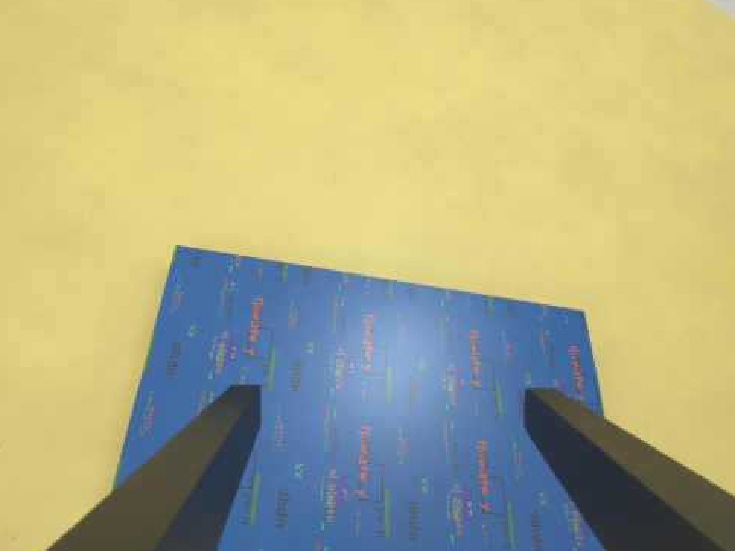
**Is it the case that pixel 661,416 is closer to the camera than pixel 568,535?**
no

**Is it the case that pixel 589,148 is closer to the camera than the book at 376,440?**
no

**Is it the case that pixel 3,501 is closer to the camera than pixel 414,358?**
yes

